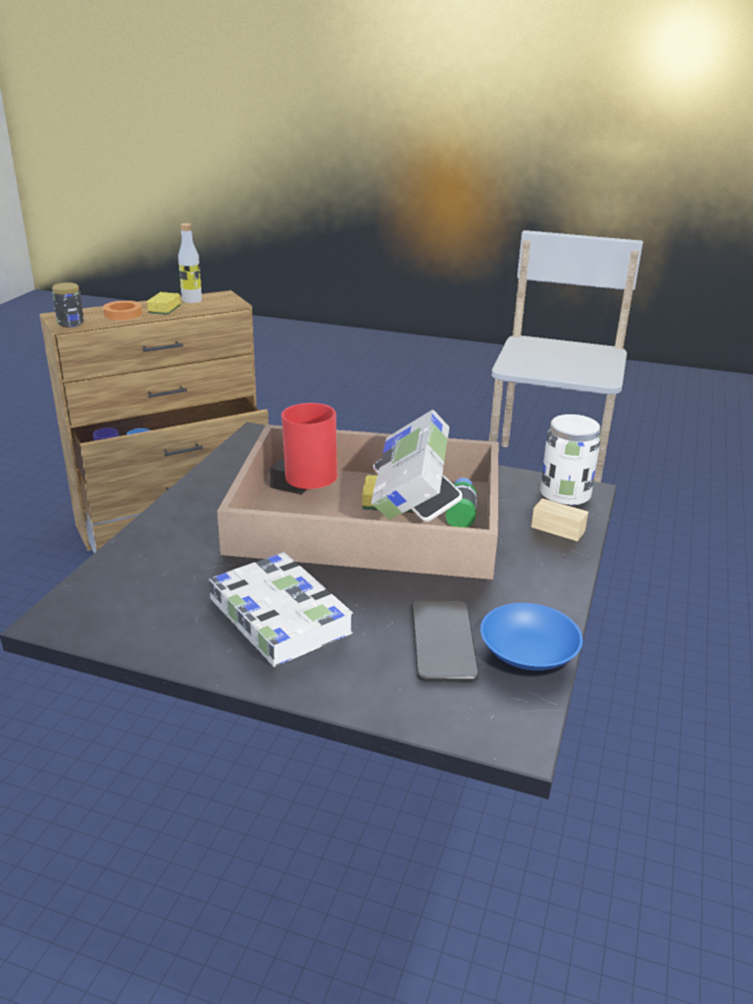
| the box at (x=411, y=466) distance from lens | 4 ft |
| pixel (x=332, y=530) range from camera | 4 ft |
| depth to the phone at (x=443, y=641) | 4 ft |
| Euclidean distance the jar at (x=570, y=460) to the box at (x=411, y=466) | 1 ft |
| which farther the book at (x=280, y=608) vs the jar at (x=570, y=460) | the jar |
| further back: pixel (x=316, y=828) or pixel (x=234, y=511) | pixel (x=316, y=828) |
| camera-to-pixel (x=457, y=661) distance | 4 ft |
